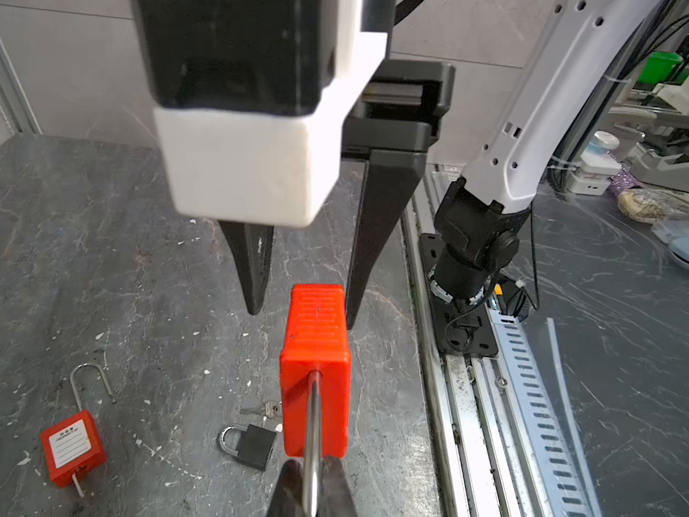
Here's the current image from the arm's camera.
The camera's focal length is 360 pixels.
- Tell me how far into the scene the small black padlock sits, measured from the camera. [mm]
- It's about 339 mm away.
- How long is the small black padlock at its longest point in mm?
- Around 54 mm long.
